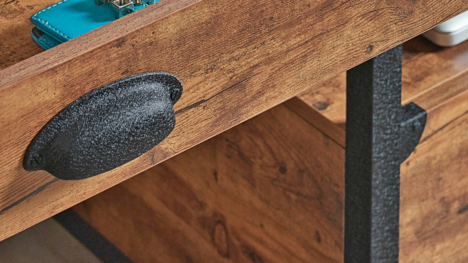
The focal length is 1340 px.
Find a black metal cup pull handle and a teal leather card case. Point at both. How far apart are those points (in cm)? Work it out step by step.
Black metal cup pull handle: pixel (107, 127), depth ≈ 71.4 cm
Teal leather card case: pixel (108, 1), depth ≈ 78.8 cm
Difference in the image plane ≈ 6.6 cm
Depth difference = 78.8 − 71.4 = 7.4 cm
Straight-line distance = √(difference in the image plane² + depth difference²) = √(6.6² + 7.4²) = 9.9 cm
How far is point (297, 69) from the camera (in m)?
0.787
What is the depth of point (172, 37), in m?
0.724
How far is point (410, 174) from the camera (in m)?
1.004
